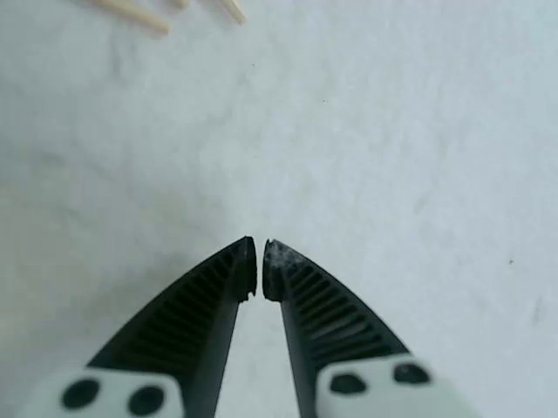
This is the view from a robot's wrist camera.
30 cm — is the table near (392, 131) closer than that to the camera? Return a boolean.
true
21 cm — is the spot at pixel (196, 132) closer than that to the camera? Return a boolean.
true
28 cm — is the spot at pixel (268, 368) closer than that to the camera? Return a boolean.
true
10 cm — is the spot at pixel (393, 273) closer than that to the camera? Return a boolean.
false
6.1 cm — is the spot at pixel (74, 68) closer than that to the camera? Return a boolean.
false
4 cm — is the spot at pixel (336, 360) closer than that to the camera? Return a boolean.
false
